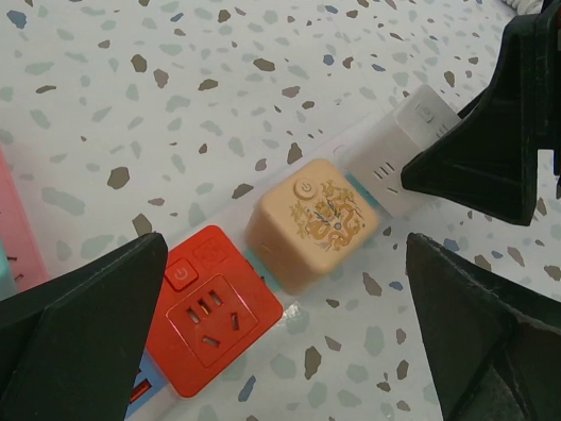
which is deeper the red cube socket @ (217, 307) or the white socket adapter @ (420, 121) the white socket adapter
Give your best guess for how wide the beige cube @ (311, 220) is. 7.3 centimeters
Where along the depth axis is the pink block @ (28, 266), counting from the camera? 23.1 centimeters
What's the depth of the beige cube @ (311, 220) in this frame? 23.0 centimeters
